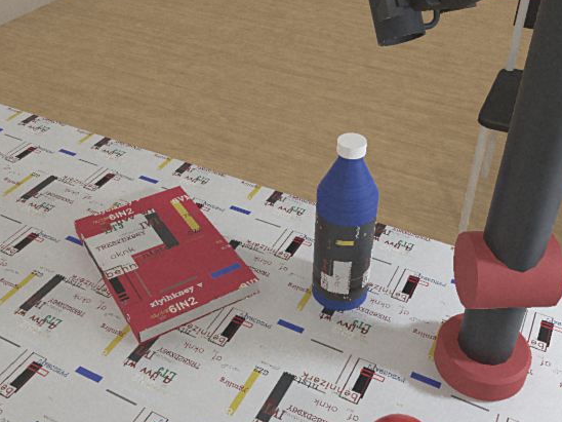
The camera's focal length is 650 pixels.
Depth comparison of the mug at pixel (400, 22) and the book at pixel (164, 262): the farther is the mug.
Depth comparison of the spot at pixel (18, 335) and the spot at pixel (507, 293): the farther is the spot at pixel (18, 335).
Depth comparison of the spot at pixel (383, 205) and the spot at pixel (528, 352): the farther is the spot at pixel (383, 205).
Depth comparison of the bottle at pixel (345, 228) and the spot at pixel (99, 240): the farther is the spot at pixel (99, 240).
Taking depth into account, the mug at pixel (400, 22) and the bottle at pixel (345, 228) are 401 mm apart.
